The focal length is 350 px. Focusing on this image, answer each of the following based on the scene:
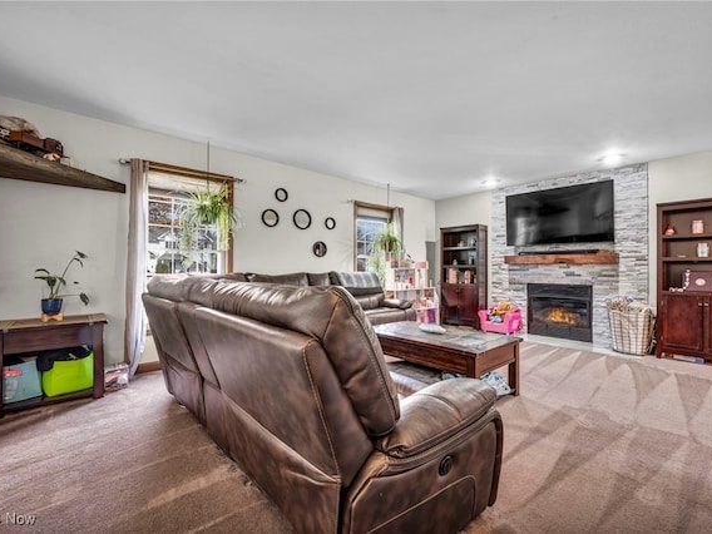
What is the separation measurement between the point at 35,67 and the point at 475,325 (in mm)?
6111

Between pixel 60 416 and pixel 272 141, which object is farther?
pixel 272 141

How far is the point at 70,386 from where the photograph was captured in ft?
9.32

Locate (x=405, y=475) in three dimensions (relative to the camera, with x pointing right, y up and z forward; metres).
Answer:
(0.16, -0.65, 1.08)

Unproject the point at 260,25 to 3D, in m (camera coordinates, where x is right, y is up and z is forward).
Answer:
(-0.55, 1.40, 2.03)

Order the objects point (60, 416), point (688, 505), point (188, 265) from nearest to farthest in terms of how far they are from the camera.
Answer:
point (688, 505) → point (60, 416) → point (188, 265)

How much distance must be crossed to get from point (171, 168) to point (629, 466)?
4512 mm

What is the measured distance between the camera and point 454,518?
4.23 feet

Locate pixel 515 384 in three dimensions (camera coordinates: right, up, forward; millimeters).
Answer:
(1351, -987, 2869)

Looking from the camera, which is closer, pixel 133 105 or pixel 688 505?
pixel 688 505

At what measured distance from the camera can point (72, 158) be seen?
327 centimetres

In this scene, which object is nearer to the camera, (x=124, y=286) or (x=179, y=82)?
(x=179, y=82)

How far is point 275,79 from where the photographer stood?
8.56 ft

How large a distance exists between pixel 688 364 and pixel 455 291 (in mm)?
3283

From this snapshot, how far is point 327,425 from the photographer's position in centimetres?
98

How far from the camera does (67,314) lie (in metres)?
3.23

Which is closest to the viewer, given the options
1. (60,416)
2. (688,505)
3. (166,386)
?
(688,505)

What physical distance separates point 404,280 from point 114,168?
416 cm

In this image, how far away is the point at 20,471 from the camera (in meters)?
1.91

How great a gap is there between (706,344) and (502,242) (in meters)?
2.90

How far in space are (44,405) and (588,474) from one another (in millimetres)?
3730

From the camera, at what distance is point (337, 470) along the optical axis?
40.5 inches

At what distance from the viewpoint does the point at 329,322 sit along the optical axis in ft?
3.17
